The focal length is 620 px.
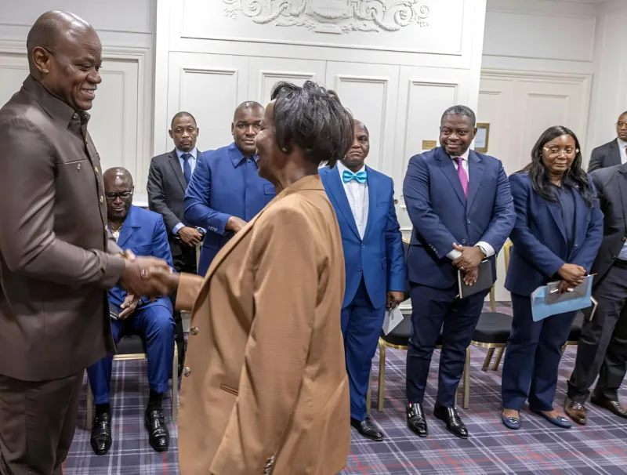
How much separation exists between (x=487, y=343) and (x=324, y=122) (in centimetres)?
279

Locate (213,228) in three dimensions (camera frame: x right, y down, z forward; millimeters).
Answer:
(-495, -45, 3092)

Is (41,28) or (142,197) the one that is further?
(142,197)

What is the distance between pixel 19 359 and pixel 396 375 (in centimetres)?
294

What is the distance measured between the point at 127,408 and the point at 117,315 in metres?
0.62

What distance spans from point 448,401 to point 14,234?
2.57 m

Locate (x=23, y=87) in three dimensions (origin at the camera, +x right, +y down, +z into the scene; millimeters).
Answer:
(-796, -413, 1715)

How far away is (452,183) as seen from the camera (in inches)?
129

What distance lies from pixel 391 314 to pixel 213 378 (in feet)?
6.81

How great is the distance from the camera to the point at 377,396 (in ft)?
12.5

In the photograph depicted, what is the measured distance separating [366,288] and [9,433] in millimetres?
1827

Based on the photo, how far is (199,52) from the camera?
4906mm

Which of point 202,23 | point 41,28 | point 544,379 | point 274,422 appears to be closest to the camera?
point 274,422

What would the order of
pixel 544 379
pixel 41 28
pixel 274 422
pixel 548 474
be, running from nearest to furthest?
pixel 274 422 → pixel 41 28 → pixel 548 474 → pixel 544 379

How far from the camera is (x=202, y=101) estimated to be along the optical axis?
4.99 metres

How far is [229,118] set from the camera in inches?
199

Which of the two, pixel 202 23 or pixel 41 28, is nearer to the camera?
pixel 41 28

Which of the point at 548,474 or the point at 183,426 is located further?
the point at 548,474

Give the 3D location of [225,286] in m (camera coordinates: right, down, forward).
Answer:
(-0.20, 0.11, 1.40)

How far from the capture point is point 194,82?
4.95 m

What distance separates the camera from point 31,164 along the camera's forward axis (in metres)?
1.58

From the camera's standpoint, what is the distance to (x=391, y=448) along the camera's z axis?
314cm

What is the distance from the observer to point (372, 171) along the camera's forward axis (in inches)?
130
